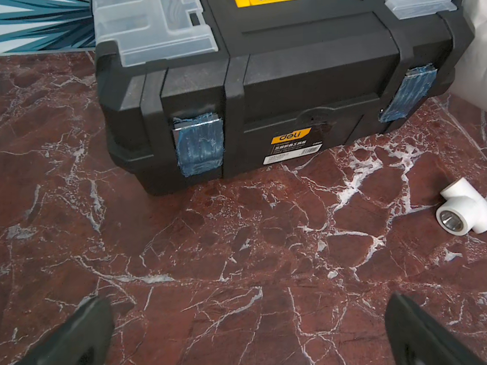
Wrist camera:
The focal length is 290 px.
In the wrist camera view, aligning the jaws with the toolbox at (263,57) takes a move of 14mm right and 38mm up.
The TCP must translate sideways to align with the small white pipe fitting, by 267mm right.
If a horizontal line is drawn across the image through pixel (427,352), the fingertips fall above it.
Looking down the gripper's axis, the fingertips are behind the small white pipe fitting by 216mm.
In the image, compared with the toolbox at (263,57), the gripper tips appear lower.
